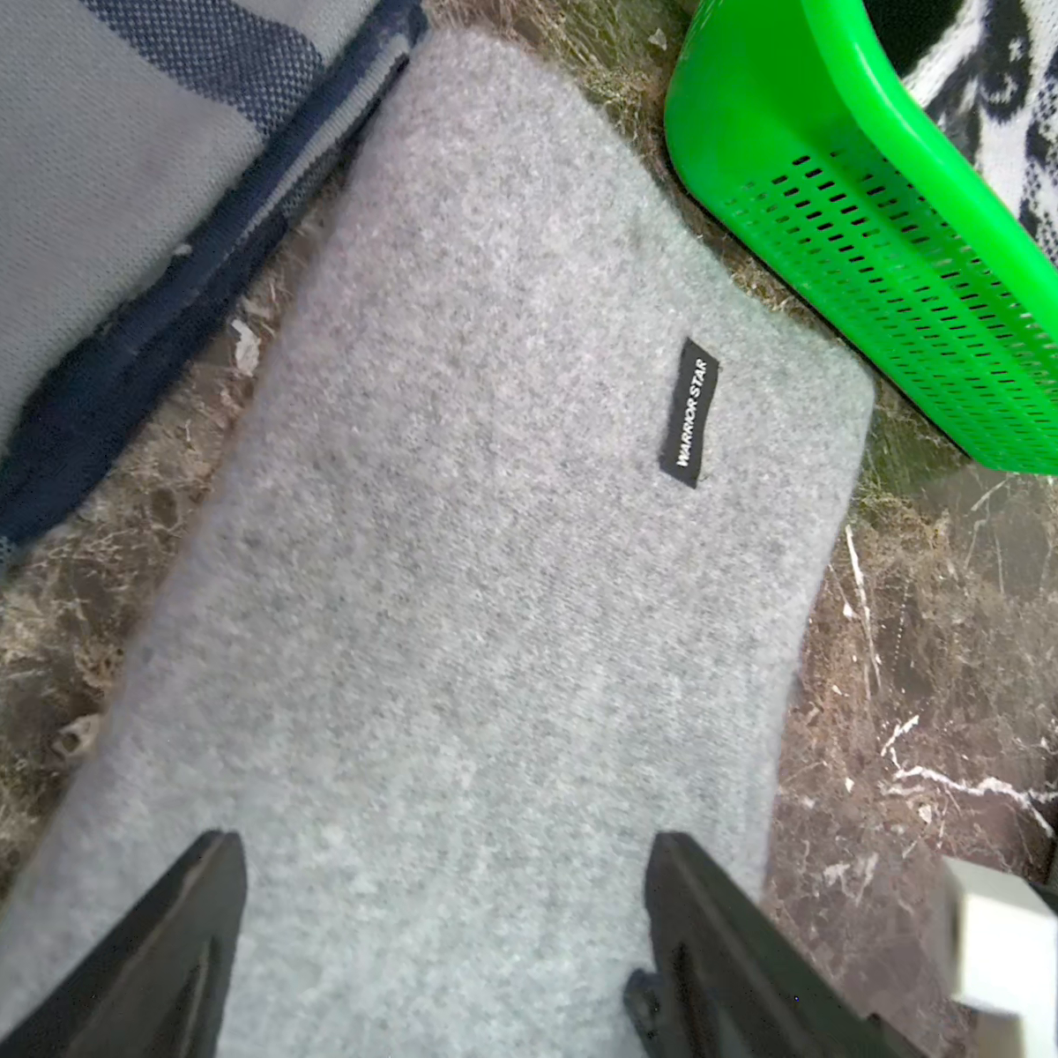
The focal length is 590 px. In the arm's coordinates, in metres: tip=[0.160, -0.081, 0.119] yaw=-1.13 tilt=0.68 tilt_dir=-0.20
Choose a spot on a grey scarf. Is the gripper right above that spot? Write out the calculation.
Grey scarf: pixel (486, 551)
Spot straight below the gripper: (320, 727)
Gap right in the image ≈ 0.045 m
Gap up in the image ≈ 0.047 m
Image right, in the arm's axes = (cos(yaw), sin(yaw)) = (cos(-1.13), sin(-1.13)) = (0.427, -0.904)
Image up, in the arm's axes = (-sin(yaw), cos(yaw)) = (0.904, 0.427)
Move = gap right · image right + gap up · image up = 0.045 · (0.427, -0.904) + 0.047 · (0.904, 0.427) = (0.062, -0.021) m
New position = tip + move = (0.160, -0.081) + (0.062, -0.021) = (0.222, -0.102) m
Length of the move = √(0.062² + (-0.021)²) = 0.065 m
Lined up (within 0.02 m)? 0.065 ≥ 0.02, so no
